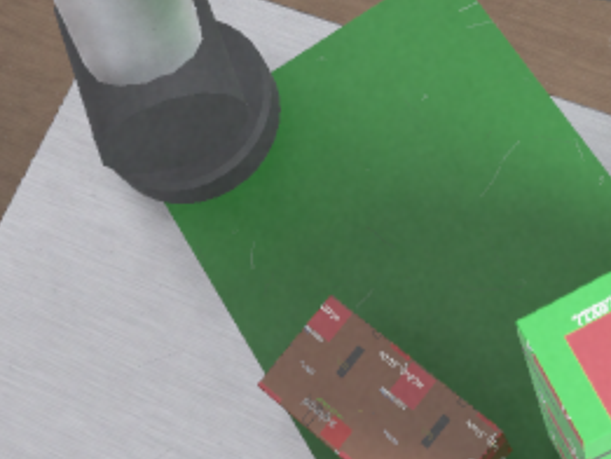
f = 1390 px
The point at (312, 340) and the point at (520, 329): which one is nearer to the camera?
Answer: point at (520, 329)
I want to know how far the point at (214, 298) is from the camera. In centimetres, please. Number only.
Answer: 89.3
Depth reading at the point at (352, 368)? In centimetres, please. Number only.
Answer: 78.5
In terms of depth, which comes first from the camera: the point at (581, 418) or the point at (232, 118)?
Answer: point at (581, 418)
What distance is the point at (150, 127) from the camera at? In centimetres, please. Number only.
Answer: 81.1
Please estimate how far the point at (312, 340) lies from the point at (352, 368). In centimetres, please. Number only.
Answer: 2.8
